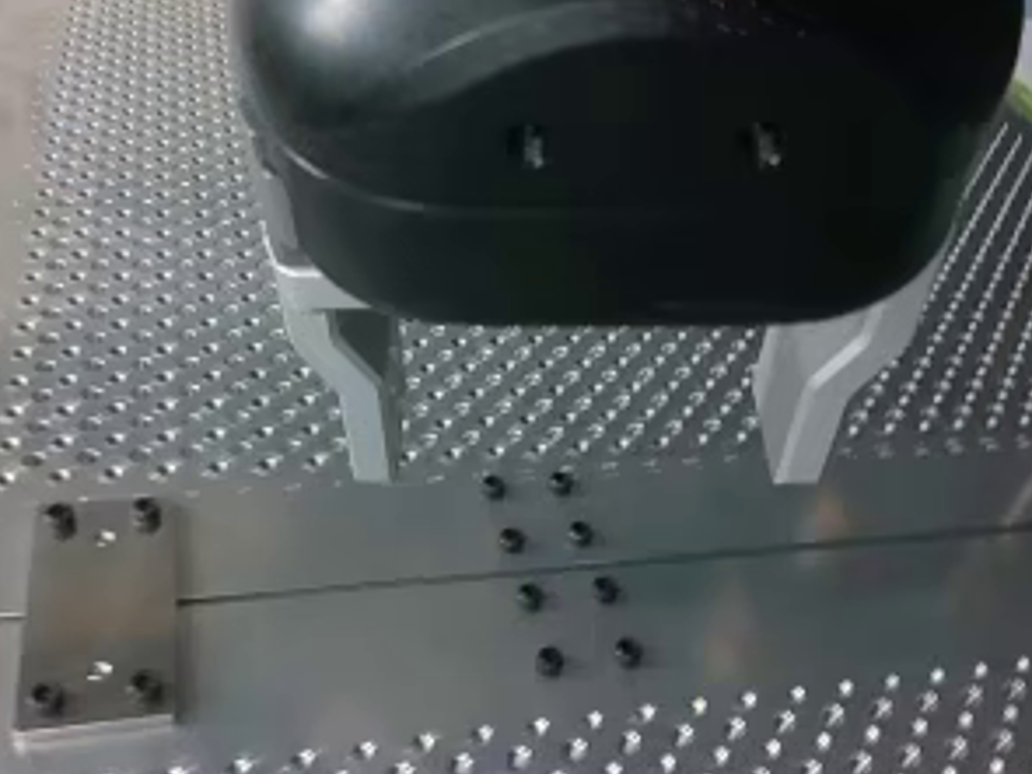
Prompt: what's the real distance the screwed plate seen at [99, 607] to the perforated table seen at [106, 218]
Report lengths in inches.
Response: 10.5 in

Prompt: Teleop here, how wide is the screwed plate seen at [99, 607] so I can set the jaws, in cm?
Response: 4.9 cm

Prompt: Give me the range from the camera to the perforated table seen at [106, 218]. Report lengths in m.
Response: 0.568 m

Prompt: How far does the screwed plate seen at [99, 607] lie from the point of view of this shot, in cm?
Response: 37.4 cm

